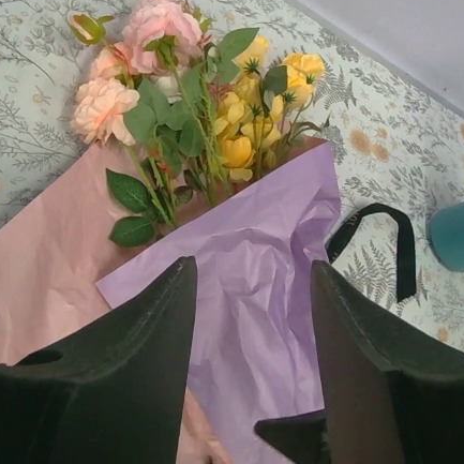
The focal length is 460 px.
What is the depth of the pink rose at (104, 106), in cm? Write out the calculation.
True span ~ 5.6 cm
Edges: (102, 140), (107, 81)
Apparent span = sqrt((107 - 102)**2 + (140 - 81)**2) = 59 px
Distance = focal length * true span / apparent span = 460 * 5.6 / 59 = 43.7 cm
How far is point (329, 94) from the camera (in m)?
0.668
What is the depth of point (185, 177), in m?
0.484
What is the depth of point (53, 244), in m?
0.374
